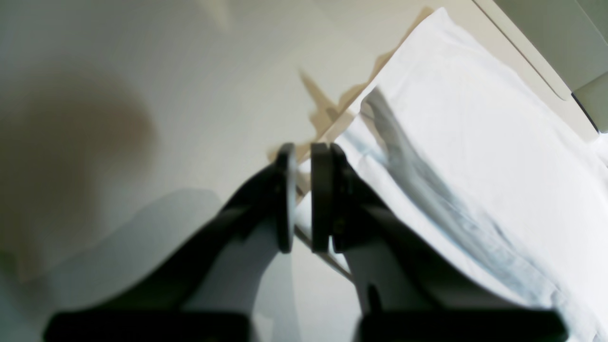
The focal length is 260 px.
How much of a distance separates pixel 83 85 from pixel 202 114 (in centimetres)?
8.0

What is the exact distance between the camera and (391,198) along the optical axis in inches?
9.07

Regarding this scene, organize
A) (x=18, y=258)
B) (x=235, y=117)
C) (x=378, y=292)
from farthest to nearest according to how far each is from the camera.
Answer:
1. (x=235, y=117)
2. (x=18, y=258)
3. (x=378, y=292)

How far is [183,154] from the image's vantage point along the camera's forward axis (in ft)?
0.609

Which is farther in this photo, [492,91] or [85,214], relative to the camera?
[492,91]

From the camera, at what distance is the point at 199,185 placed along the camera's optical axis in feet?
0.595

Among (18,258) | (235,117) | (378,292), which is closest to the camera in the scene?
(378,292)

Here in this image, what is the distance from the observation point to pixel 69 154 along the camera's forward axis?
0.535 feet

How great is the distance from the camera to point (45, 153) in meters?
0.159

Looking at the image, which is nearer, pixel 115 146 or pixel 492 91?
pixel 115 146

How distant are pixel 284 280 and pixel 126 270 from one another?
0.312 ft

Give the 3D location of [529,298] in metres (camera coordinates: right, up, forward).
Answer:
(0.208, -0.118, 0.240)

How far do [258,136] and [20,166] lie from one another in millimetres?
147

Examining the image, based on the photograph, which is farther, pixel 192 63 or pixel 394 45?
pixel 394 45

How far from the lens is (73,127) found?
169 millimetres

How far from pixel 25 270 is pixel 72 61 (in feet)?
0.467

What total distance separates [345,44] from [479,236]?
9.66 inches

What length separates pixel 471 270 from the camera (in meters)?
0.229

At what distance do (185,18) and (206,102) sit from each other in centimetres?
8.9

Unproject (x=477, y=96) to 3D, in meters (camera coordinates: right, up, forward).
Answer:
(0.224, 0.103, 0.341)

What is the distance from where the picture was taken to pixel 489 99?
0.347 meters

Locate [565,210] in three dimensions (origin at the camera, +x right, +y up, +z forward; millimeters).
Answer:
(313, -45, 309)

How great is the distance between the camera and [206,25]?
23.4 centimetres
